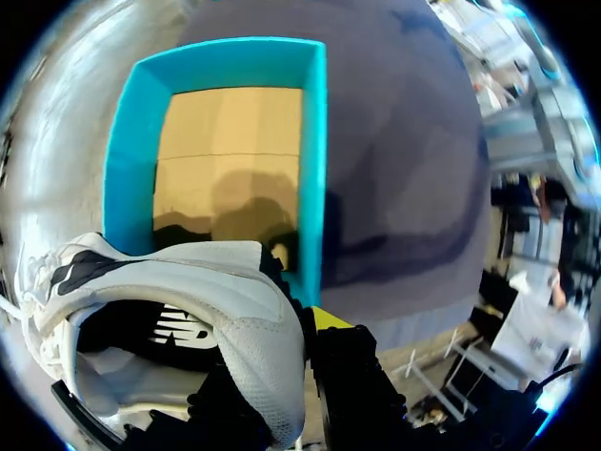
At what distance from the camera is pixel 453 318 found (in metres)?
0.467

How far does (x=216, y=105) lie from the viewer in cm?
31.1

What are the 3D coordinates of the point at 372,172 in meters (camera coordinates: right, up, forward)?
(0.143, 0.106, 0.371)

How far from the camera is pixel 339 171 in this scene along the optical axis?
361 mm

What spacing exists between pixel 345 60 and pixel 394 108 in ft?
0.524

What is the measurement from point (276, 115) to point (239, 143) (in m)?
0.085

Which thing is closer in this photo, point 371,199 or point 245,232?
point 245,232

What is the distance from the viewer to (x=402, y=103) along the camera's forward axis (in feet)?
1.210

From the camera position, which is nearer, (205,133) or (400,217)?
(205,133)

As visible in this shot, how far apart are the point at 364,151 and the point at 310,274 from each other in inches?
10.41

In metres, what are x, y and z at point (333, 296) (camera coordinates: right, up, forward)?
(0.067, -0.141, 0.383)

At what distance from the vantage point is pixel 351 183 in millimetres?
366

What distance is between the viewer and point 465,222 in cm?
42.9

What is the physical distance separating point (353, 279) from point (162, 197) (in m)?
0.407

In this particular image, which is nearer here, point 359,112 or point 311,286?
point 311,286

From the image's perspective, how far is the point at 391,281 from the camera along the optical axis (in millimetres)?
403

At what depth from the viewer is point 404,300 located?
0.416 metres

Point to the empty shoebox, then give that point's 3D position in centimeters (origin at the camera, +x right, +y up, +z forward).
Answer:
[314, 169], at (1.7, 6.6, 23.1)
